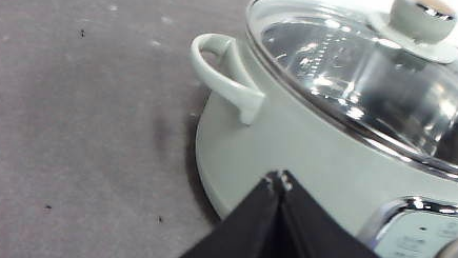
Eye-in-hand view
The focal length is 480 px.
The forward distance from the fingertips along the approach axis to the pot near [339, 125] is 122 millimetres.
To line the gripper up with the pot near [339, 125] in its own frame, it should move 33 millimetres right and 38 millimetres down.
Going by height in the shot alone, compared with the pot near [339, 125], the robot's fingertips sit lower.
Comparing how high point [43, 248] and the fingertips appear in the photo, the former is lower.
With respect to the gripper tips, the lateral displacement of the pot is 33 millimetres right.
